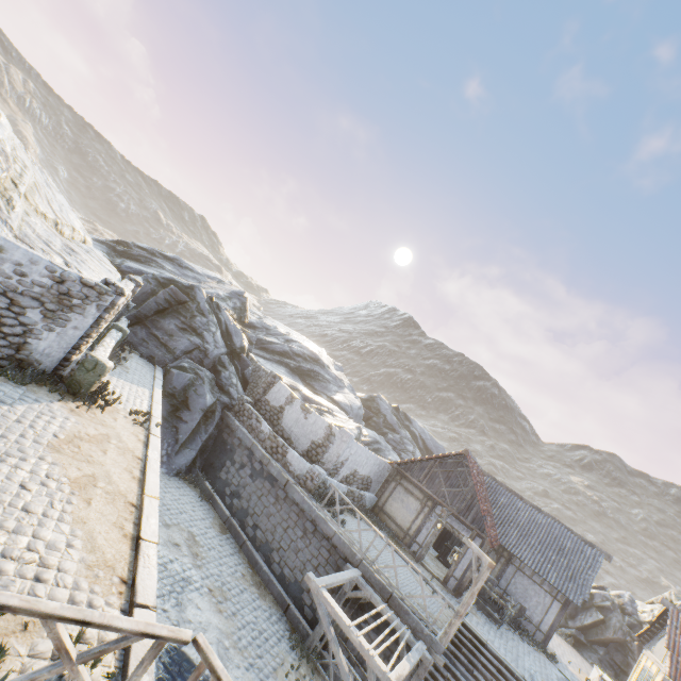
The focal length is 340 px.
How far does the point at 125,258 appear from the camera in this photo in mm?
25906

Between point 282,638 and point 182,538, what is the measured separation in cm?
491

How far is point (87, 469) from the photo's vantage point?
7.33 m

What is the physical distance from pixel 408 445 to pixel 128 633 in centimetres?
3495

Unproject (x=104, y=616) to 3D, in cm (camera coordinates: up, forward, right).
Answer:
(-286, 353, -244)

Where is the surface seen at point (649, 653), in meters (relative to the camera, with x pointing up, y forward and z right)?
(-16.77, 18.22, 16.54)

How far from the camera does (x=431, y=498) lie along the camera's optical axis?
1812 centimetres

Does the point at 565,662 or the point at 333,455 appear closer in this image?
the point at 333,455

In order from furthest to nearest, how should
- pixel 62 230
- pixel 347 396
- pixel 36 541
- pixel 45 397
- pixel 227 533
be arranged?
pixel 347 396 → pixel 62 230 → pixel 227 533 → pixel 45 397 → pixel 36 541

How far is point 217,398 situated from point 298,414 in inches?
180

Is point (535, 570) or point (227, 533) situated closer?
point (227, 533)

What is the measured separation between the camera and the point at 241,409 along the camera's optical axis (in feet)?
62.1

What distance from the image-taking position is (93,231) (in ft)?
235

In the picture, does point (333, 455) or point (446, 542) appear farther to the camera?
point (446, 542)

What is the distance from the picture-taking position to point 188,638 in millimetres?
3953

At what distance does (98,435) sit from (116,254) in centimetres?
2174

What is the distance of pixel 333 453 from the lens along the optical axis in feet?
54.0

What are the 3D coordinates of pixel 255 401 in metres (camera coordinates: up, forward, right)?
(-3.55, 19.77, -4.91)

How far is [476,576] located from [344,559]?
4.78 m

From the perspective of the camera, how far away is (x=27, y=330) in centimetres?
859

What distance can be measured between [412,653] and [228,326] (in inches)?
701

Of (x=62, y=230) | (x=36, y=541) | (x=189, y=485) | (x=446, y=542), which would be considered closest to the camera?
(x=36, y=541)

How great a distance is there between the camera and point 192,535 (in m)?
13.2
